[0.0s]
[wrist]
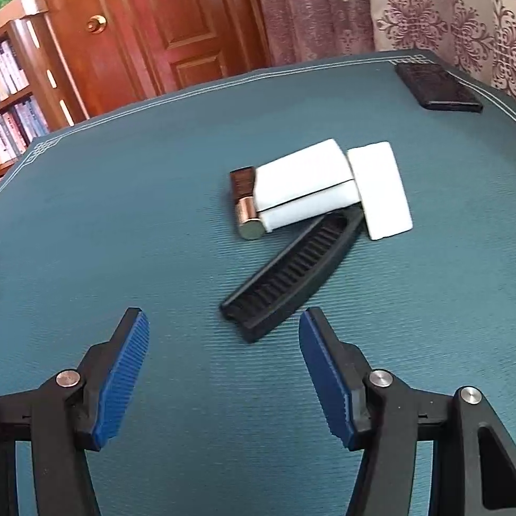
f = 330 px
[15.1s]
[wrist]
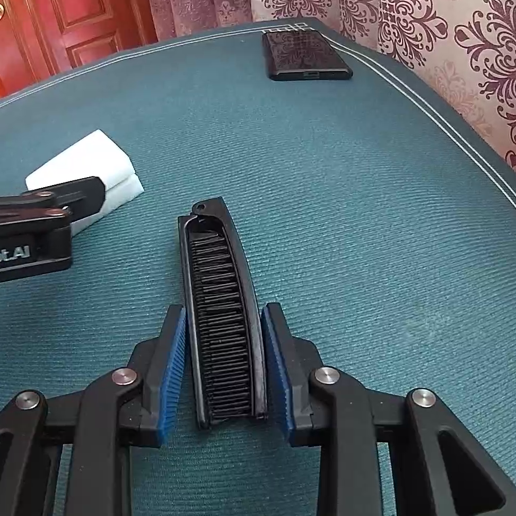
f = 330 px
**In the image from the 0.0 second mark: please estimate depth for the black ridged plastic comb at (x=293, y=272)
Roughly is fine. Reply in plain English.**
I'd estimate 17 centimeters.

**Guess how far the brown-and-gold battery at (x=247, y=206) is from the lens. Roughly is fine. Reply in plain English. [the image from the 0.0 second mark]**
Around 21 centimeters.

